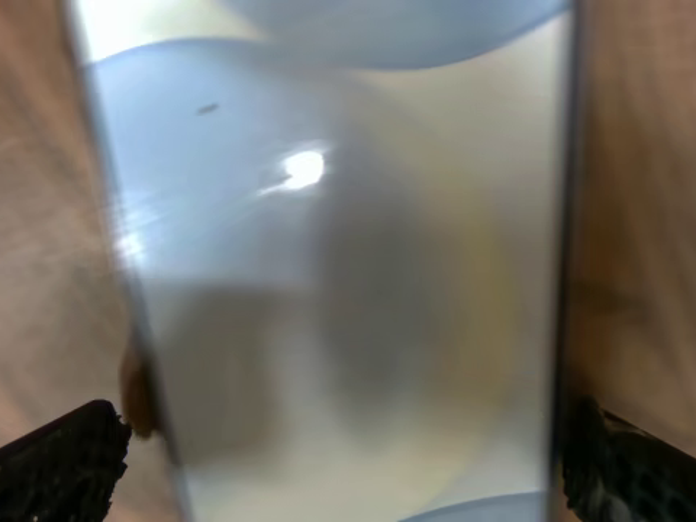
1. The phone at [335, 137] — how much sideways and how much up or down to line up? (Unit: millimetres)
Needs 2 mm to the left and 56 mm up to point at the phone at [335, 137].
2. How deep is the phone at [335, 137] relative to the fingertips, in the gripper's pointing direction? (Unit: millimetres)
9 mm ahead.
